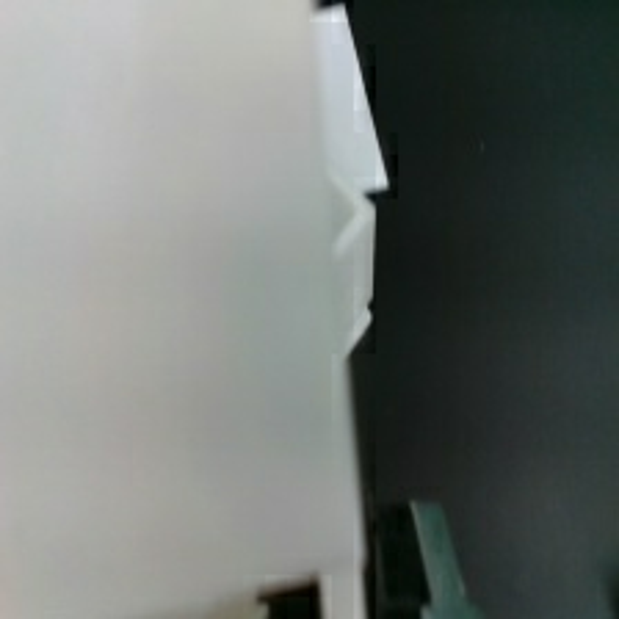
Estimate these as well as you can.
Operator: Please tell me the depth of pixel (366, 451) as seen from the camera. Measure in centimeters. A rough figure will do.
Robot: About 18 centimeters.
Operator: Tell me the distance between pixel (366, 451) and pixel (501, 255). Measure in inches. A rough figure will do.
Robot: About 4 inches apart.
